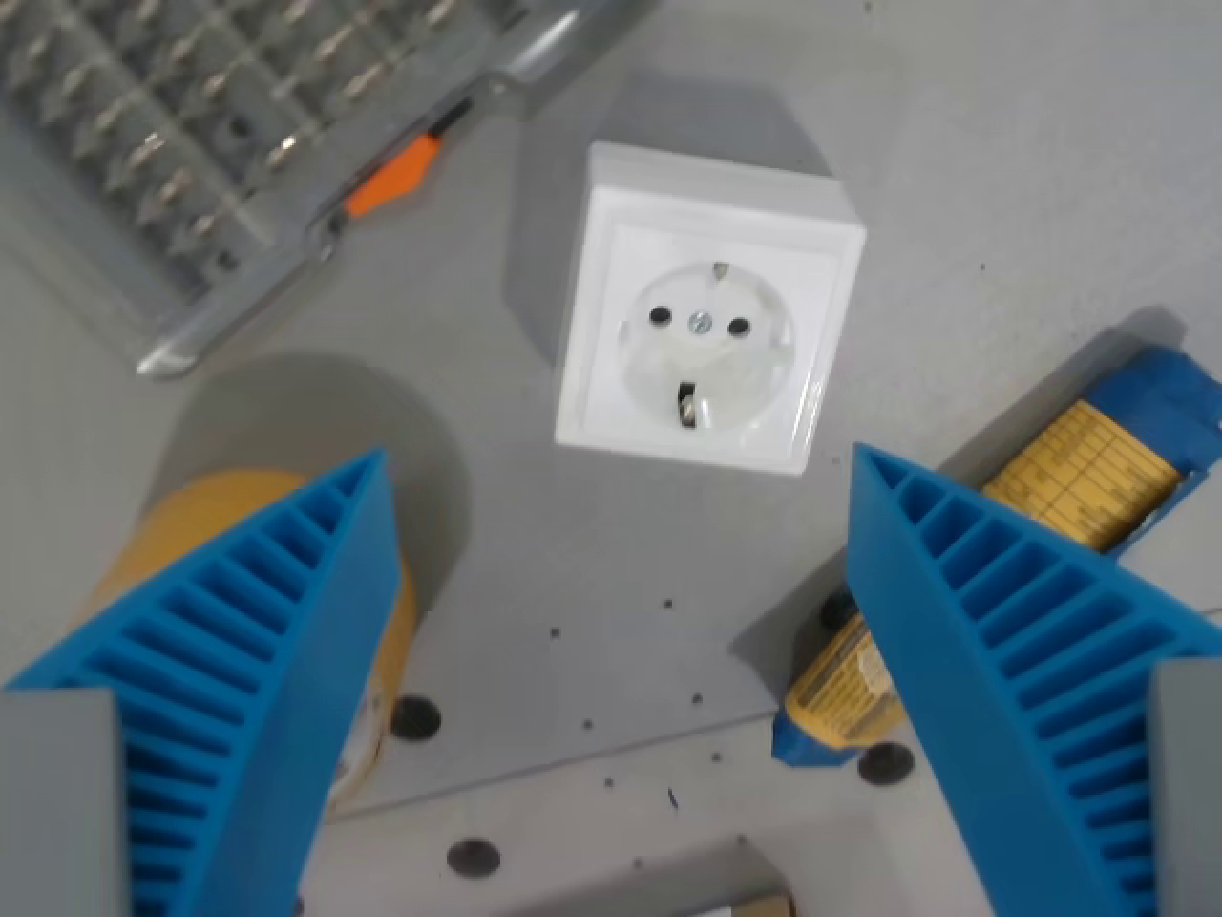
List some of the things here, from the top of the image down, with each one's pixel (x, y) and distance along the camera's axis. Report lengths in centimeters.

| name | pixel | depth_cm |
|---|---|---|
| white power socket | [709, 306] | 27.1 |
| blue and yellow tube | [1144, 436] | 29.8 |
| orange tape roll | [193, 514] | 30.2 |

